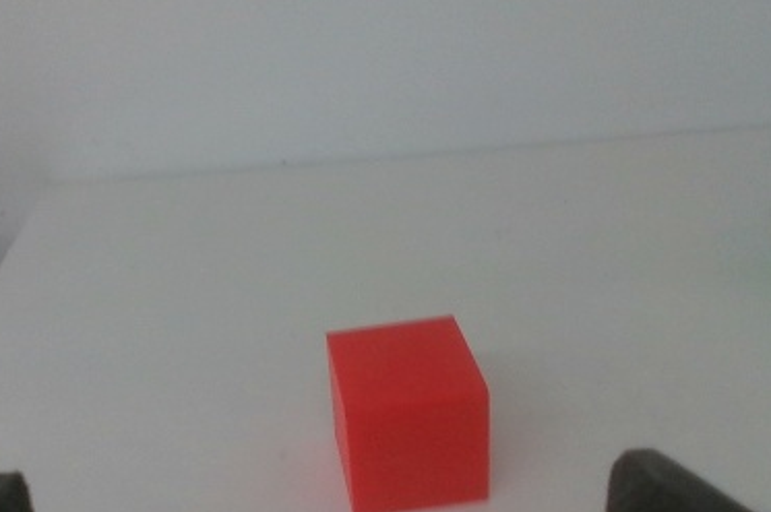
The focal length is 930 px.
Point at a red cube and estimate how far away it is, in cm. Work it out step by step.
Location: (408, 416)
Edge pixels: (399, 322), (425, 508)
Apparent size = √((425 - 399)² + (508 - 322)²) = 188 px
True size ≈ 7.1 cm
Distance = focal length · true size / apparent size = 930 · 7.1 / 188 = 35.1 cm
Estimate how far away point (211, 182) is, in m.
0.650
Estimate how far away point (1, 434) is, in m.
0.420
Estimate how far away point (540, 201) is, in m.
0.567
